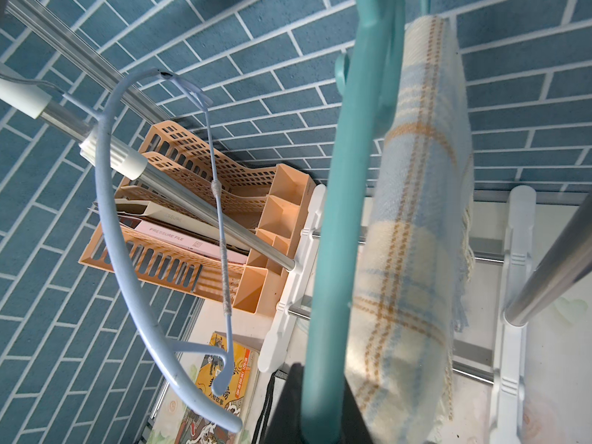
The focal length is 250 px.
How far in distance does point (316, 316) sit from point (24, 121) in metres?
0.653

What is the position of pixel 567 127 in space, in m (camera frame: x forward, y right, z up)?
(0.303, 0.347, 0.114)

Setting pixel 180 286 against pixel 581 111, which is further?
pixel 180 286

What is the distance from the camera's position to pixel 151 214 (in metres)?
0.387

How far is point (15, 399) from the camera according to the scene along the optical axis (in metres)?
0.486

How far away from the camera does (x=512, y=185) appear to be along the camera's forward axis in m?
0.418

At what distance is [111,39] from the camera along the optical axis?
46.7cm

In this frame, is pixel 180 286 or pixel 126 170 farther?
pixel 180 286

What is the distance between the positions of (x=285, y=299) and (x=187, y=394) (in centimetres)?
35.7

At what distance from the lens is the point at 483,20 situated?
0.825 feet

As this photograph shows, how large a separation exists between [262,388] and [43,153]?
1.891 ft

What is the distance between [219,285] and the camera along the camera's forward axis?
671 mm

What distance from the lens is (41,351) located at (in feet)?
1.664

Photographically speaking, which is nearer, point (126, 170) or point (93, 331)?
point (126, 170)

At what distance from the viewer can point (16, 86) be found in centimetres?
20.8

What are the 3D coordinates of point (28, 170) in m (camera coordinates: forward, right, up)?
(0.474, -0.476, 0.085)

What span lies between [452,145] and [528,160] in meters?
0.336
